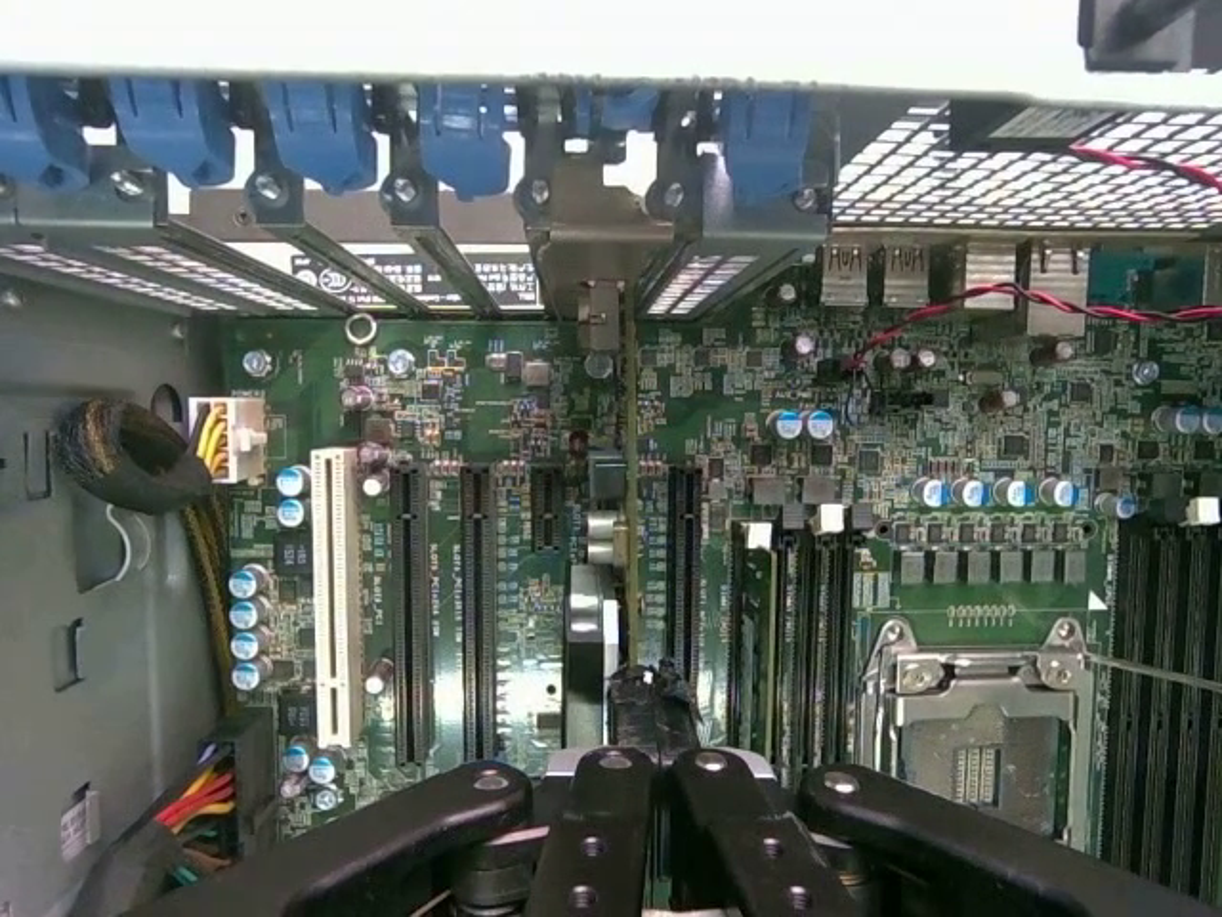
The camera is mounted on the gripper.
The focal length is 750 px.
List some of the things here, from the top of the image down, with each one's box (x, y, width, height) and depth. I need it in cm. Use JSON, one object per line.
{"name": "blue plastic latch", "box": [109, 78, 126, 109], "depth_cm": 9.8}
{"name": "blue plastic latch", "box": [262, 80, 114, 115], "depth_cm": 9.8}
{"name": "blue plastic latch", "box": [418, 84, 92, 117], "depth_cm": 10.1}
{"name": "blue plastic latch", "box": [720, 92, 93, 114], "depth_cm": 10.2}
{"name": "black cable bundle", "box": [55, 399, 180, 314], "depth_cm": 16.1}
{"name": "blue silver capacitor", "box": [1151, 405, 52, 31], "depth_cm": 22.5}
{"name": "blue silver capacitor", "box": [806, 409, 28, 32], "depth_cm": 22.1}
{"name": "white expansion slot", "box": [311, 449, 52, 300], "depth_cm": 21.2}
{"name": "blue silver capacitor", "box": [275, 464, 36, 33], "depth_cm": 21.6}
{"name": "black memory slot", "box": [388, 466, 45, 300], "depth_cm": 22.5}
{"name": "black expansion slot", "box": [460, 466, 38, 294], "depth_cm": 22.5}
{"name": "black expansion slot", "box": [666, 466, 37, 224], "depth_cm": 22.5}
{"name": "black expansion slot", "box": [529, 466, 34, 86], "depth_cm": 22.5}
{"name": "blue silver capacitor", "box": [277, 499, 32, 30], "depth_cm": 21.6}
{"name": "black expansion slot", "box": [1102, 520, 120, 384], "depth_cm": 24.0}
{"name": "black expansion slot", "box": [790, 531, 63, 243], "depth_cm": 23.3}
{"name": "blue silver capacitor", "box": [227, 564, 42, 36], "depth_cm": 21.6}
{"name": "blue silver capacitor", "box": [229, 596, 42, 34], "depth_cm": 21.7}
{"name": "blue silver capacitor", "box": [231, 657, 42, 35], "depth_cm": 21.7}

